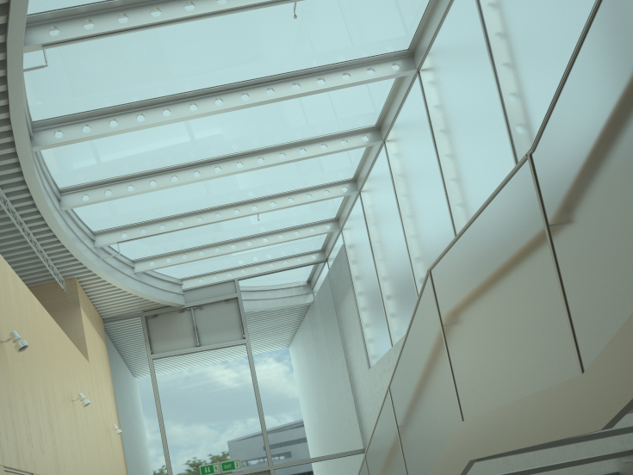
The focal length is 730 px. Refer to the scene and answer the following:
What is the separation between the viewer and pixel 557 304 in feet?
10.8

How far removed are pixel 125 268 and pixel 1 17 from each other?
725cm

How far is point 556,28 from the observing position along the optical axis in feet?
20.5

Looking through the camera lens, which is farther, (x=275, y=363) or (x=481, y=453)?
(x=275, y=363)

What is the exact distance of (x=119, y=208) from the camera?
1100 cm

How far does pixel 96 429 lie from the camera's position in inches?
411

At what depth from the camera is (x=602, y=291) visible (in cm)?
294

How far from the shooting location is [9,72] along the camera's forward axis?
650 centimetres

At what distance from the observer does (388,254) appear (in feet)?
36.9

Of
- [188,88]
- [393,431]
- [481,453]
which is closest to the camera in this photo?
[481,453]

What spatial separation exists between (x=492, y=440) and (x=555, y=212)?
144cm

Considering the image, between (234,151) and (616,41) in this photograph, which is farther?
(234,151)

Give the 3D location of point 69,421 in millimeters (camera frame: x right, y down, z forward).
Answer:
(-2970, 2155, 8423)

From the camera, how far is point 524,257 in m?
3.55

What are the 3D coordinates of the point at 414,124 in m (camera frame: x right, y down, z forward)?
(1.18, -1.31, 9.59)

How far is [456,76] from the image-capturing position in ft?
26.9

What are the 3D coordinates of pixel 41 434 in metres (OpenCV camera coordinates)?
(-2.68, 1.87, 6.80)

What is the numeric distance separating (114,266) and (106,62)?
206 inches

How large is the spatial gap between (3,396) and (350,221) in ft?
27.3

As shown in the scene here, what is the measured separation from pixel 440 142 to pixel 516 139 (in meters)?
1.84

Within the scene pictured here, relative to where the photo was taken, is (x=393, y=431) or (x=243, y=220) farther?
(x=243, y=220)

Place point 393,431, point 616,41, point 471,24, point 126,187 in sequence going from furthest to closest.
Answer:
point 126,187
point 471,24
point 393,431
point 616,41

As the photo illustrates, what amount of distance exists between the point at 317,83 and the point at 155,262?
559 centimetres
